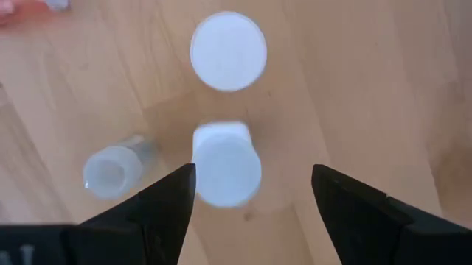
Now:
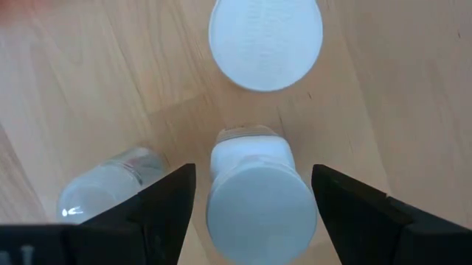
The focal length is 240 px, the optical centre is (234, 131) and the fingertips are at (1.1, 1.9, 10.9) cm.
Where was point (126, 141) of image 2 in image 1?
[125, 130]
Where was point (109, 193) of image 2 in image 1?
[122, 166]
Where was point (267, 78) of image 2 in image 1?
[230, 80]
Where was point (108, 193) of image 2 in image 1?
[121, 166]
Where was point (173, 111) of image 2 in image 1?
[163, 106]
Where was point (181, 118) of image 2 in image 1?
[169, 111]
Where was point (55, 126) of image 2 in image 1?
[66, 120]
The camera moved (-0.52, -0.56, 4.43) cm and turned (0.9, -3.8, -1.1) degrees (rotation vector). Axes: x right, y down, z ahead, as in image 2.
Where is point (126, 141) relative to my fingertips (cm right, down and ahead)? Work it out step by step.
Same point in image 1: (125, 130)
Lens distortion: small
Corrected for the turn = (125, 130) rotated by (-0.9, 3.8, 1.1) degrees = (144, 132)
Disparity in x = 144 - 126 = 18 px
Pixels from centre = 144 - 234 = -90 px
Depth = (focal length * move right - pixels from centre * move ahead) / disparity = (240 * (-0.52) - (-90) * 4.43) / 18 = (-124.8 - (-398.7)) / 18 = 273.9 / 18 = 15.2 cm
Right of the camera = (x - centre x) * depth / focal length = (126 - 234) * 15.2 / 240 = -6.8 cm
Down from the camera = (y - centre y) * depth / focal length = (141 - 131) * 15.2 / 240 = 0.6 cm
From the fingertips = (right, down, depth) - fingertips = (-6.8, 0.6, 15.2) - (1.1, 1.9, 10.9) = (-7.9, -1.3, 4.3) cm
Is that point where the fingertips would close? no
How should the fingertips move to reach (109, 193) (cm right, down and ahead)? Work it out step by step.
Same point in image 1: (122, 166)
Lens distortion: small
Corrected for the turn = (122, 166) rotated by (-0.9, 3.8, 1.1) degrees = (140, 167)
Disparity in x = 140 - 109 = 31 px
Pixels from centre = 140 - 234 = -94 px
Depth = (focal length * move right - pixels from centre * move ahead) / disparity = (240 * (-0.52) - (-94) * 4.43) / 31 = (-124.8 - (-416.42)) / 31 = 291.62 / 31 = 9.4 cm
Right of the camera = (x - centre x) * depth / focal length = (109 - 234) * 9.4 / 240 = -4.9 cm
Down from the camera = (y - centre y) * depth / focal length = (193 - 131) * 9.4 / 240 = 2.4 cm
From the fingertips = (right, down, depth) - fingertips = (-4.9, 2.4, 9.4) - (1.1, 1.9, 10.9) = (-6.0, 0.5, -1.5) cm
Is that point where the fingertips would close? no
